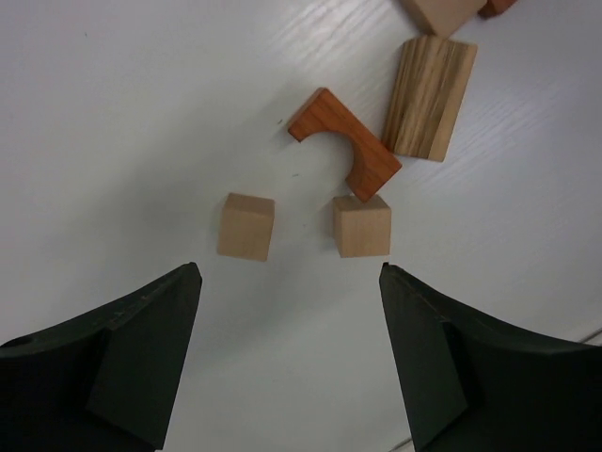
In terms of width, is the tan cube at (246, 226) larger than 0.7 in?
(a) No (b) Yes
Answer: (b)
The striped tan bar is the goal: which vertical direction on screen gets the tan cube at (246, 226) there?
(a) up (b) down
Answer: (a)
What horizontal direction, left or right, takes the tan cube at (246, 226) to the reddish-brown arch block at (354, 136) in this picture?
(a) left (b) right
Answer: (b)
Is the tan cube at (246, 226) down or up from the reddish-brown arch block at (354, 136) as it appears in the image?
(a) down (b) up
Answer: (a)
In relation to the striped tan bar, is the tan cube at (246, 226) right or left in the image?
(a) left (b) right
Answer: (a)
